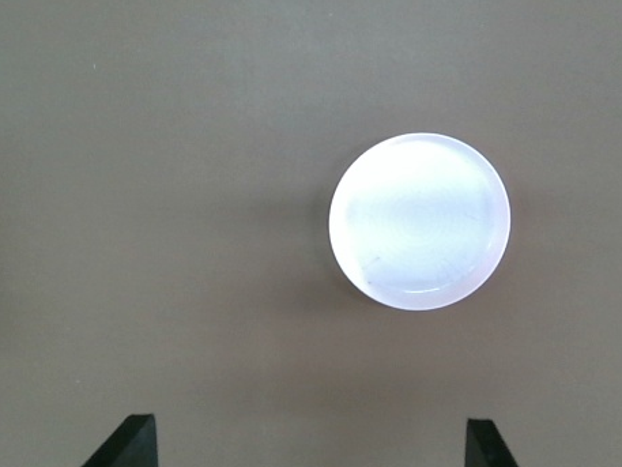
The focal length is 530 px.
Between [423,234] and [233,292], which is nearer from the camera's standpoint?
[423,234]

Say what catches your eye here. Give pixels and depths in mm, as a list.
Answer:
- white-pink plate (417,222): 546 mm

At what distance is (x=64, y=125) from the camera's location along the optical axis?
1.839 feet

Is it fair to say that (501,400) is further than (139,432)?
Yes

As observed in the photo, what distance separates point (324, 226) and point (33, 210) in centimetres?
31.2

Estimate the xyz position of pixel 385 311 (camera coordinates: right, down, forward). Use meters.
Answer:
(0.083, 0.085, 0.575)

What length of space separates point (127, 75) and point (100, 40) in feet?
0.138

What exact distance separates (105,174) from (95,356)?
0.682 feet

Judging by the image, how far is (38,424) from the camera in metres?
0.640

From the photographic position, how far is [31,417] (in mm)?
638

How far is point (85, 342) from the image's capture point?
0.612 meters

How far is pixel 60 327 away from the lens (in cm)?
61.0

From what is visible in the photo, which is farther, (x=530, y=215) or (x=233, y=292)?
(x=233, y=292)

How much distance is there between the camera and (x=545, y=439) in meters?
0.592

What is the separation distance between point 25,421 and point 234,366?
0.263 meters

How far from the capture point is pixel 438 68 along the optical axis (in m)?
0.516

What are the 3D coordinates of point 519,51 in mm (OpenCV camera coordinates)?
(206, -180, 506)

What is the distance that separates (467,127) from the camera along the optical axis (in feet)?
1.725
